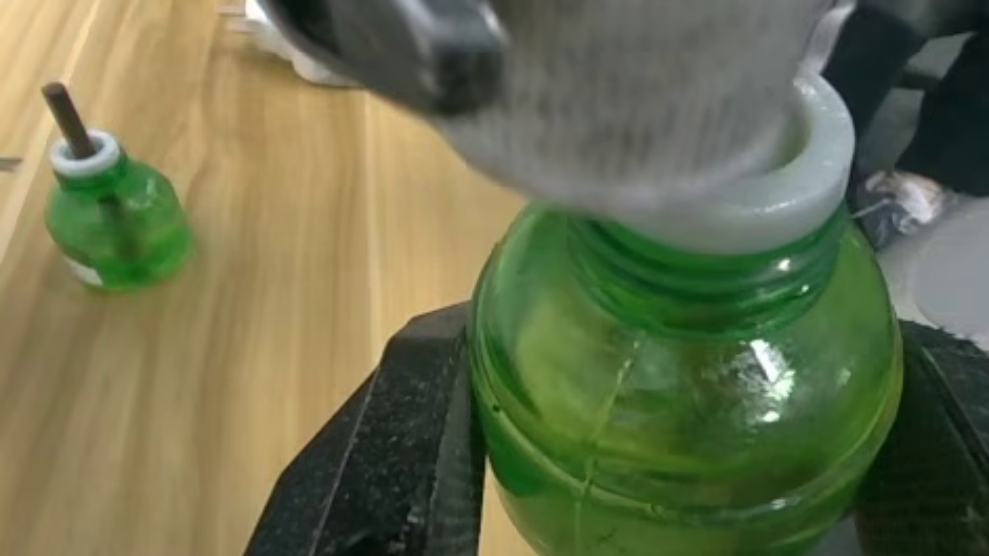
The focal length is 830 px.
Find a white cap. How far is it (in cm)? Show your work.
Position in the image: (761, 212)
Edge pixels: (683, 251), (850, 119)
Size in the image = sqrt((850 - 683)^2 + (251 - 119)^2) = 213 px
Real size: about 1.6 cm
Depth = focal length * real size / size in the image = 830 * 1.6 / 213 = 6.2 cm
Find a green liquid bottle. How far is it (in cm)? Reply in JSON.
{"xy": [687, 366], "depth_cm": 6.7}
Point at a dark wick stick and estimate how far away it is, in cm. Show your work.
Position in the image: (57, 97)
Edge pixels: (51, 85), (86, 156)
Size in the image = sqrt((86 - 51)^2 + (156 - 85)^2) = 79 px
Real size: about 2.5 cm
Depth = focal length * real size / size in the image = 830 * 2.5 / 79 = 26.3 cm
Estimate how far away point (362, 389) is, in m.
0.074
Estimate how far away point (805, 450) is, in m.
0.070
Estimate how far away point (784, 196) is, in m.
0.058
